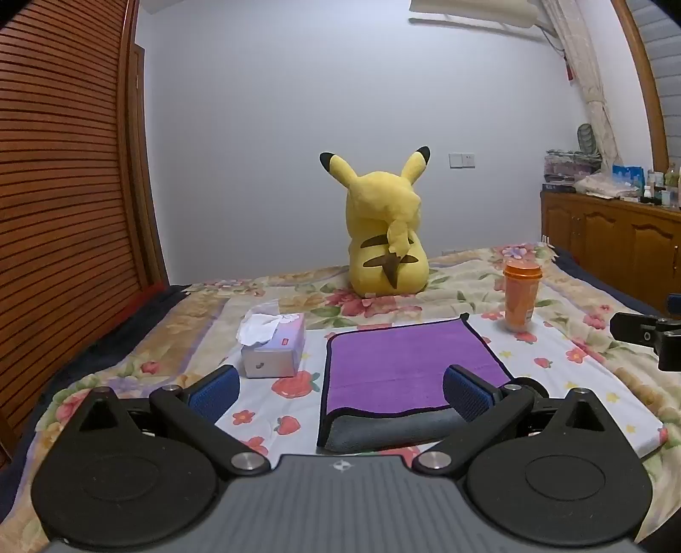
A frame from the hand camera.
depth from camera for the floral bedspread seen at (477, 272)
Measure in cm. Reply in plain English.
Measured from the camera, the floral bedspread seen at (477, 272) is 99.2 centimeters away.
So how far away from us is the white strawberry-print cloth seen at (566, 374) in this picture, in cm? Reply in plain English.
From the look of it, the white strawberry-print cloth seen at (566, 374) is 40.9 centimeters from the camera.
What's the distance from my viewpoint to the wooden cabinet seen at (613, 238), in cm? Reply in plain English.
Seen from the camera, the wooden cabinet seen at (613, 238) lies at a depth of 114.4 centimeters.
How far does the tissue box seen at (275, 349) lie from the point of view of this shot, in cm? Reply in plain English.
From where the picture was taken, the tissue box seen at (275, 349) is about 50.3 centimeters away.
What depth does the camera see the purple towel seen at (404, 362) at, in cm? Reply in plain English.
Looking through the camera, the purple towel seen at (404, 362) is about 52.5 centimeters away.
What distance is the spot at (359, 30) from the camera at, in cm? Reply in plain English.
From the look of it, the spot at (359, 30) is 144.2 centimeters from the camera.
